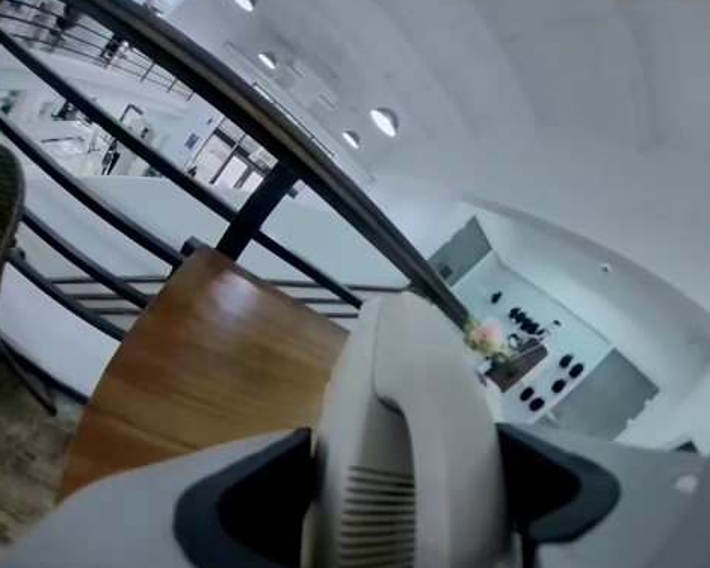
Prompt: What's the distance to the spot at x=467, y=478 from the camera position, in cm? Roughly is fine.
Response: Approximately 6 cm.

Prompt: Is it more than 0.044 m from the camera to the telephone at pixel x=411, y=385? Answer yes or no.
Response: Yes.

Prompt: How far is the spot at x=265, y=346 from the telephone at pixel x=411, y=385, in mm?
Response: Approximately 456 mm.

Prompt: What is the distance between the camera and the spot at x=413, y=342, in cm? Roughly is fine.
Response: Approximately 9 cm.

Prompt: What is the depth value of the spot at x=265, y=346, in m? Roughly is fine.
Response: Approximately 0.47 m.

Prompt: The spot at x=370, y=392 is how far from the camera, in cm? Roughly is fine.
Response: Approximately 9 cm.

